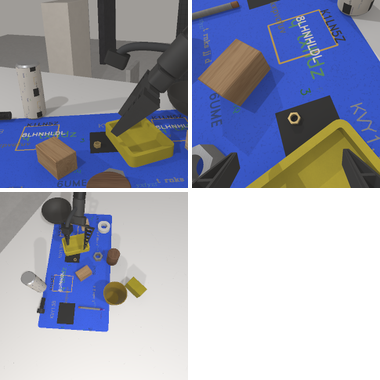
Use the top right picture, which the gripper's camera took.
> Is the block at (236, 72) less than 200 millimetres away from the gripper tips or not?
Yes
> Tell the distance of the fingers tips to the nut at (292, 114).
That's about 65 millimetres.
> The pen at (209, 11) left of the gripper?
Yes
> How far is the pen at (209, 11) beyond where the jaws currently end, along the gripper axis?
188 millimetres more.
